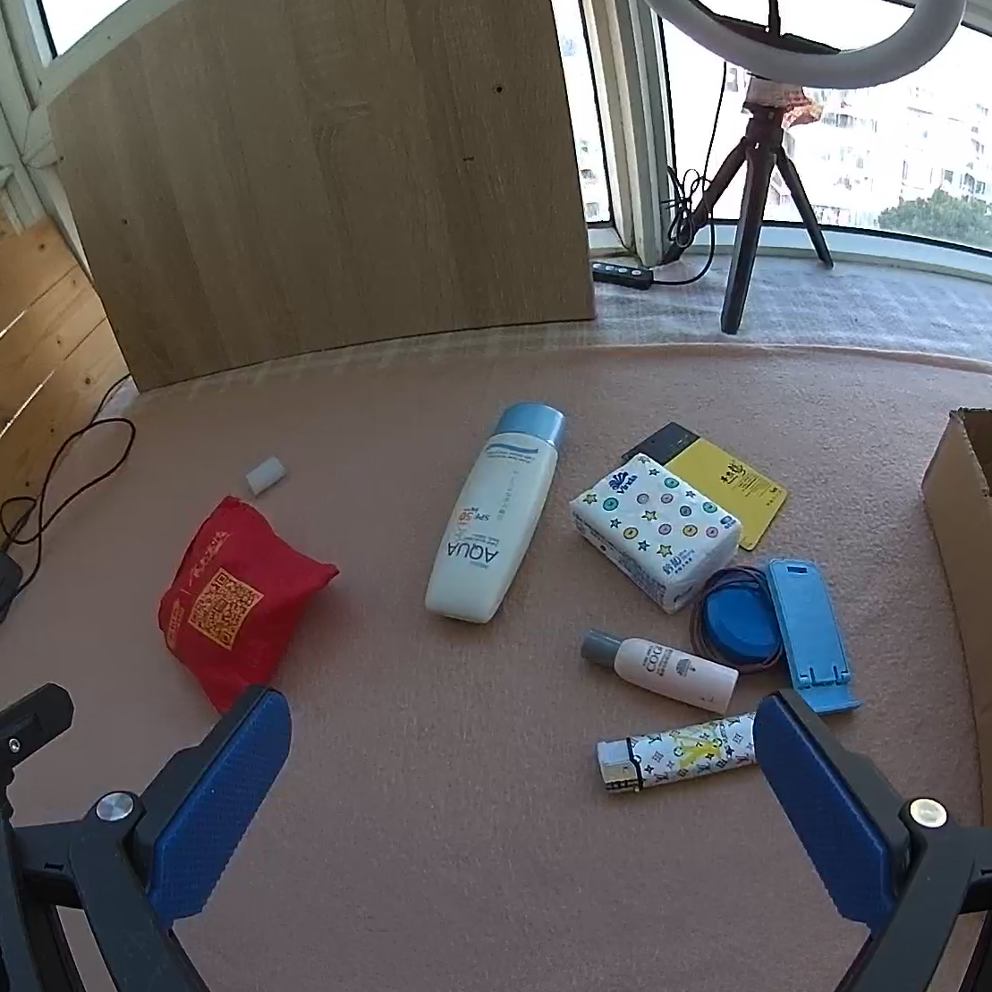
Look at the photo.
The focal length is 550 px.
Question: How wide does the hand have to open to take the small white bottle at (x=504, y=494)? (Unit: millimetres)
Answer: 45 millimetres

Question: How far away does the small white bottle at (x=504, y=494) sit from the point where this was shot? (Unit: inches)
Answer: 11.6 inches

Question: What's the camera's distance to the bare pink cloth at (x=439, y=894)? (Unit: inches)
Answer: 7.7 inches

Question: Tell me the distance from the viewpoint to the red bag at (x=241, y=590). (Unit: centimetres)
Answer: 26.2 centimetres

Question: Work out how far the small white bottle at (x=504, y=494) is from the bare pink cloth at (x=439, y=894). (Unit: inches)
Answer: 7.9 inches

